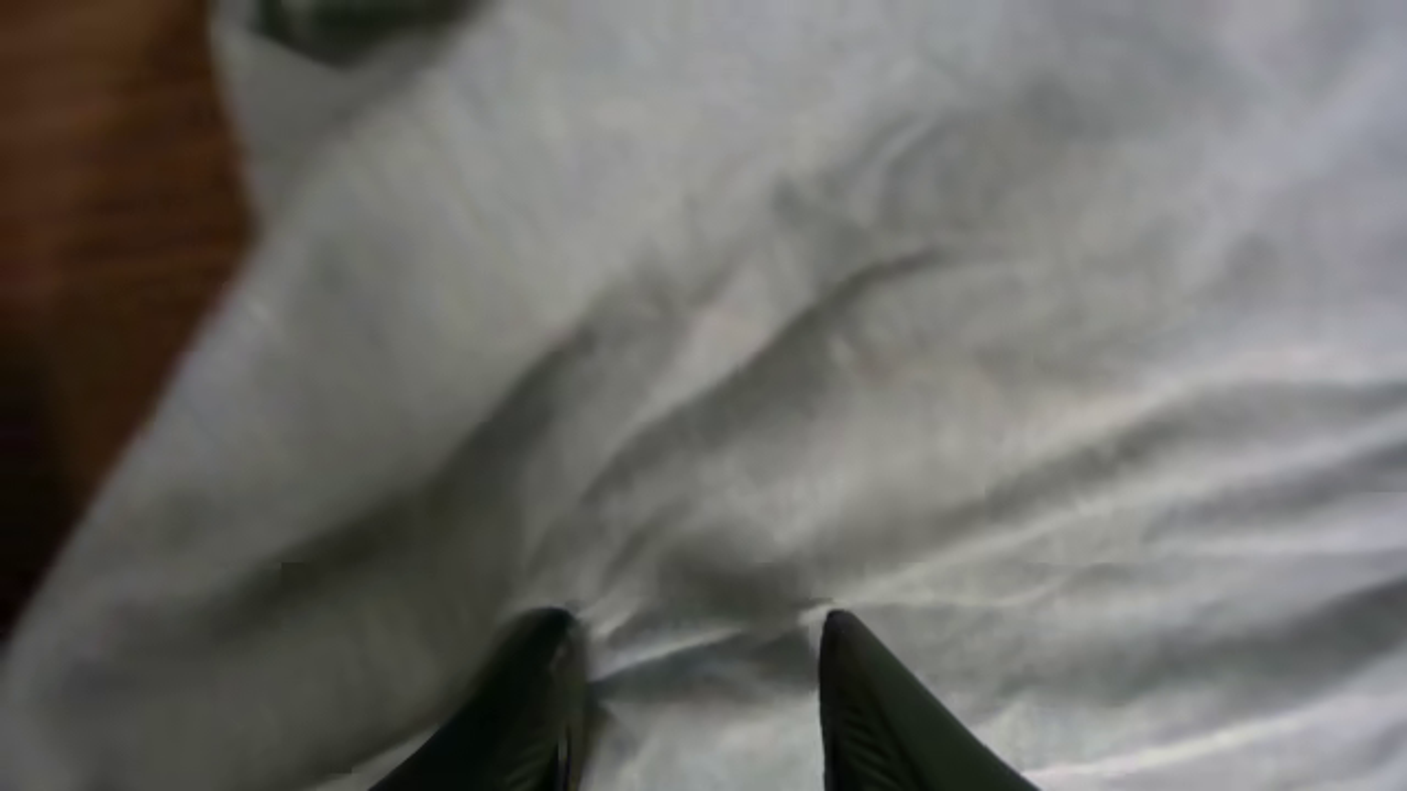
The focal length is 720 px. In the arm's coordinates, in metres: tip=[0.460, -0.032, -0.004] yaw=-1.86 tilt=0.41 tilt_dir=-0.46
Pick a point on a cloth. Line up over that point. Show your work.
Cloth: pixel (774, 308)
Spot straight below the gripper: (694, 627)
Gap right in the image ≈ 0.010 m
Gap up in the image ≈ 0.046 m
Image right, in the arm's axes = (cos(yaw), sin(yaw)) = (cos(-1.86), sin(-1.86)) = (-0.285, -0.958)
Image up, in the arm's axes = (-sin(yaw), cos(yaw)) = (0.958, -0.285)
Move = gap right × image right + gap up × image up = 0.010 × (-0.285, -0.958) + 0.046 × (0.958, -0.285) = (0.041, -0.023) m
New position = tip + move = (0.460, -0.032) + (0.041, -0.023) = (0.501, -0.055) m
Length of the move = √(0.041² + (-0.023)²) = 0.047 m
Already lined up (within 0.02 m)? 0.047 ≥ 0.02, so no
